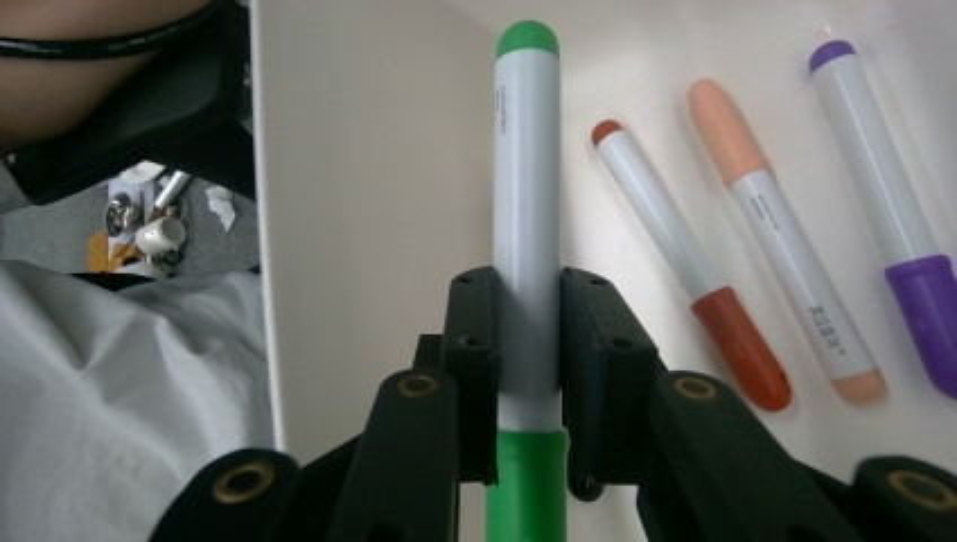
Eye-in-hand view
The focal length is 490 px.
How far off is the green marker from whoever took this picture?
A. 9.0 centimeters
B. 6.1 centimeters
=> A
How far off is the red cap seen at (743, 351) from whoever took this picture?
A. 17.9 centimeters
B. 35.6 centimeters
=> A
How far off is the peach cap seen at (727, 132) from whoever took this picture?
A. 12.4 centimeters
B. 19.3 centimeters
C. 29.8 centimeters
D. 8.0 centimeters
=> B
How far off is the purple cap seen at (924, 317) from whoever took this picture?
A. 16.1 centimeters
B. 8.4 centimeters
=> A
From the image, estimate how long the red cap seen at (743, 351) really is.
A. 4.6 centimeters
B. 2.3 centimeters
=> A
I'm about to grab the red cap seen at (743, 351). How wide is it?
A. 2.8 centimeters
B. 1.3 centimeters
=> B
